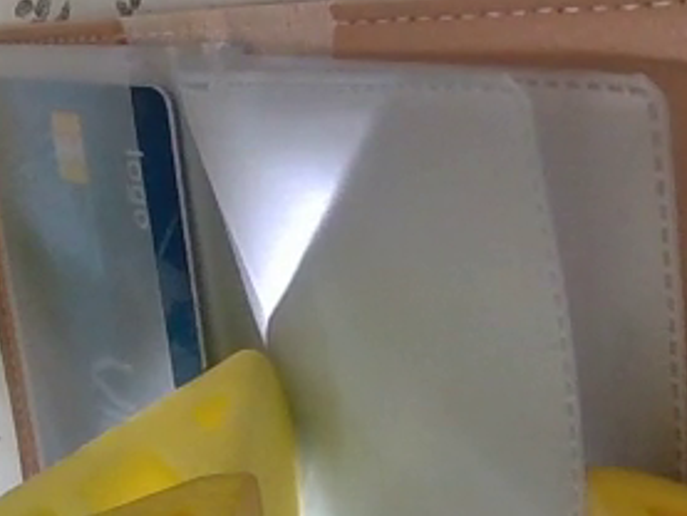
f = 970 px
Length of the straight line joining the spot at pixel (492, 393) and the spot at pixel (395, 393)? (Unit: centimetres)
1.5 centimeters
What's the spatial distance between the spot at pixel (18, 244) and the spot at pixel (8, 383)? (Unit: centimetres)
3.8 centimeters
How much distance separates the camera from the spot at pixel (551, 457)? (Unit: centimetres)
10.7 centimeters
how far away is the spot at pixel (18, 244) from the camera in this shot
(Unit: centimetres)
17.7 centimeters
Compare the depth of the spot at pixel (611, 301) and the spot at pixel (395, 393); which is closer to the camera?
the spot at pixel (611, 301)
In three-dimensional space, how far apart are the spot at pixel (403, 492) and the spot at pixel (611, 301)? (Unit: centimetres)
4.2 centimeters
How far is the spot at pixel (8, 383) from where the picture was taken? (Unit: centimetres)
20.2 centimeters
